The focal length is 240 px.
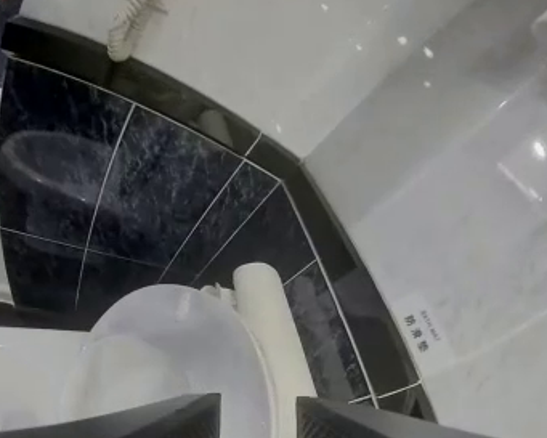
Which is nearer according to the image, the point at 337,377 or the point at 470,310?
the point at 470,310

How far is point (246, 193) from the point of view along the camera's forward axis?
566 mm

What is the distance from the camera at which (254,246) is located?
56.5cm

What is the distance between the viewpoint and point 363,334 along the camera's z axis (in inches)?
11.70

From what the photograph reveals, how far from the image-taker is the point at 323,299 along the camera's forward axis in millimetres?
369

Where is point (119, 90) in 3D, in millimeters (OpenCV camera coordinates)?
(-241, -218, 342)

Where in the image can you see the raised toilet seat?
(149,373)

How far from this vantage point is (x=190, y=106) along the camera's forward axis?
0.400 meters

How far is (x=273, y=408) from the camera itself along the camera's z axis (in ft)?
0.488

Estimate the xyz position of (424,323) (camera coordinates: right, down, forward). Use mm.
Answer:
(185, 118, 249)

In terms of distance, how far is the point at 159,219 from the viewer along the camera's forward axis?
1.781ft

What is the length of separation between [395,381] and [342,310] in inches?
4.91

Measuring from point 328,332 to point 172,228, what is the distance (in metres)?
0.439

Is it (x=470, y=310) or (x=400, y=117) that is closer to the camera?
(x=470, y=310)

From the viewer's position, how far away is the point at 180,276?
2.353 feet

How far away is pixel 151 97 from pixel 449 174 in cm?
45.8

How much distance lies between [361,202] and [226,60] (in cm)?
31.3
